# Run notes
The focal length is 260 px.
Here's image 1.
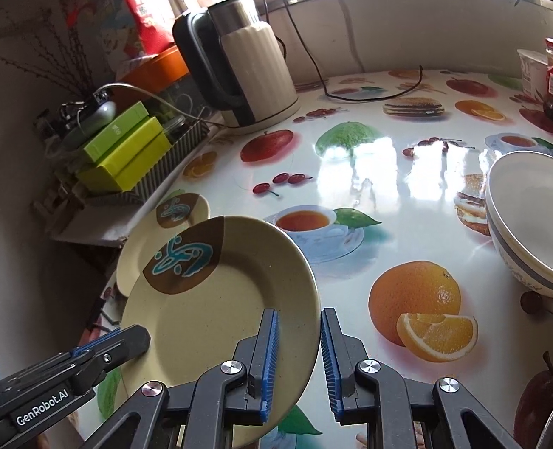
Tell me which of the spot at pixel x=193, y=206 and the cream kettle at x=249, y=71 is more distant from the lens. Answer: cream kettle at x=249, y=71
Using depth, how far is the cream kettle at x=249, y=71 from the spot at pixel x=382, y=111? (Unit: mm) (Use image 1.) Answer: 208
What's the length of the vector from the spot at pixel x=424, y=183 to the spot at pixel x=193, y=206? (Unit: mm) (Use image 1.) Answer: 255
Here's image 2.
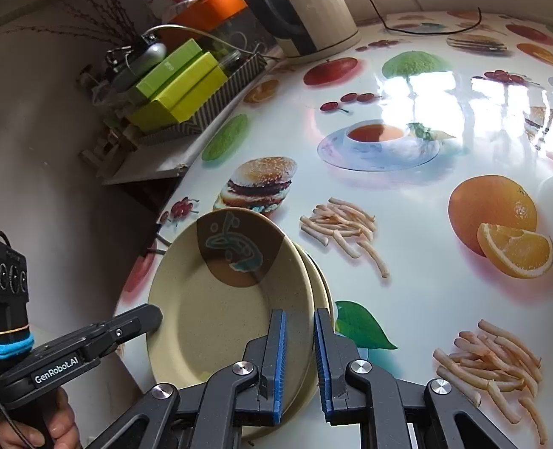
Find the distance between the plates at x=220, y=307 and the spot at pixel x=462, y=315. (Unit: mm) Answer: 146
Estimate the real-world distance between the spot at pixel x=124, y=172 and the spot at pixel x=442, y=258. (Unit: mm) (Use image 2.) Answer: 770
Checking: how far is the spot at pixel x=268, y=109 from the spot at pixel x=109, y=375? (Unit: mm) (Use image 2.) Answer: 1109
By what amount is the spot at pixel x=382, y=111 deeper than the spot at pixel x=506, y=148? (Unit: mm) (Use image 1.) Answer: 131
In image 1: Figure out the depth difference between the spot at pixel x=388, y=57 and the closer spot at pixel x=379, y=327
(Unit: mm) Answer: 301
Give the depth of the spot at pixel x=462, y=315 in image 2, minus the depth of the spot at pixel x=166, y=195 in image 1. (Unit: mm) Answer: -291
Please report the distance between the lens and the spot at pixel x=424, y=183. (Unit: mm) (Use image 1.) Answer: 215
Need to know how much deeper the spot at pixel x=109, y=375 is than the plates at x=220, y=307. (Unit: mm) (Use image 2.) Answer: 614
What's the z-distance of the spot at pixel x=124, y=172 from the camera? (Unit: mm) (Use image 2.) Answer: 653
